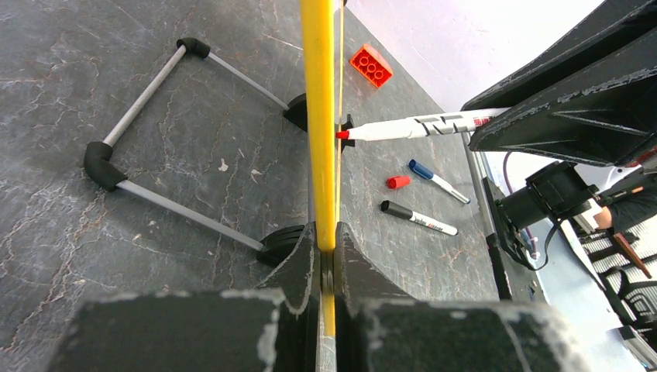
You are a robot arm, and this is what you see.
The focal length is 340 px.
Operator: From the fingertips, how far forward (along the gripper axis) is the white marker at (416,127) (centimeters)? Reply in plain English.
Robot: 3.8 centimeters forward.
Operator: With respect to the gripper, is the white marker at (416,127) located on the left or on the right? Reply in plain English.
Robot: Right, that's it.
